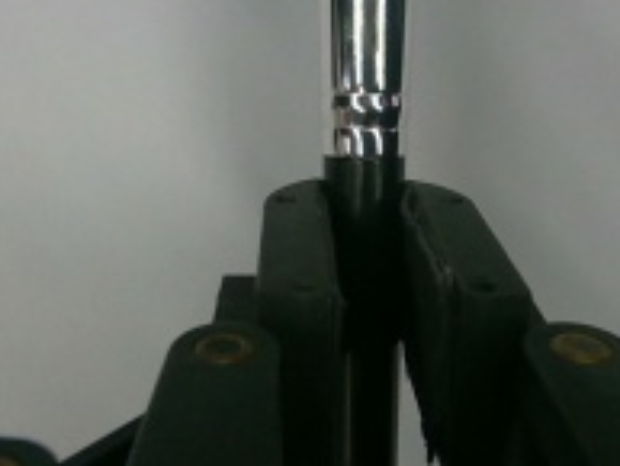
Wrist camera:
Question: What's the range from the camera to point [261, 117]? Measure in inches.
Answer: 5.5 inches.

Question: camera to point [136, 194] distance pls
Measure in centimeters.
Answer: 13.9 centimeters.

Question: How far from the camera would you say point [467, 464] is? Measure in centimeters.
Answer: 7.5 centimeters.

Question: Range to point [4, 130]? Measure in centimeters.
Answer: 13.7 centimeters.

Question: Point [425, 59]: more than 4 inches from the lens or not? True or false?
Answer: True.

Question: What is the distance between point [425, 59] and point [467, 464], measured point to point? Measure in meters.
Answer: 0.089 meters.

